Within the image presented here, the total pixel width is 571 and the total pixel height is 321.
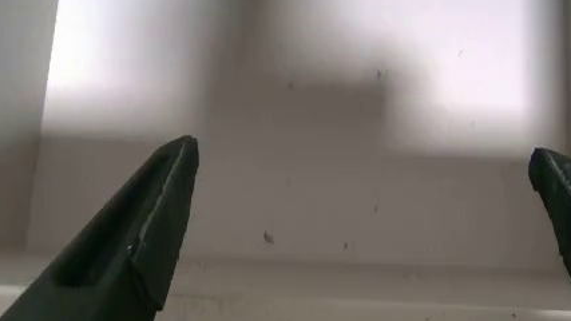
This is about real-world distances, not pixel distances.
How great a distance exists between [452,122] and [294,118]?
12.8cm

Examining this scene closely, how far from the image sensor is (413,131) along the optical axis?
348 mm

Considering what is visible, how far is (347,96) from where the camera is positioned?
13.96 inches

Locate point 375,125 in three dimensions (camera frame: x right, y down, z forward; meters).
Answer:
(0.073, -0.029, 0.353)

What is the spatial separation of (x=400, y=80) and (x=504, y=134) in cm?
9.3

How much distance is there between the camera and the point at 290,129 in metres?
0.351

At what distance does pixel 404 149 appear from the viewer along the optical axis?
34.5 cm

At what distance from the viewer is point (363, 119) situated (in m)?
0.354

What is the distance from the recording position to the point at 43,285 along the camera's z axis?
0.091 m

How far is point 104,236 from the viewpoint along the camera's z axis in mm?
101

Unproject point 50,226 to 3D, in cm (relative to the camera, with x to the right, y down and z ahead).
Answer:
(-17.2, 4.9, 34.2)

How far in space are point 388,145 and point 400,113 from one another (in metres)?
0.028

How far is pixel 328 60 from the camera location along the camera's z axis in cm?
35.5

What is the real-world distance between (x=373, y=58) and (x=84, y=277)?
11.71 inches
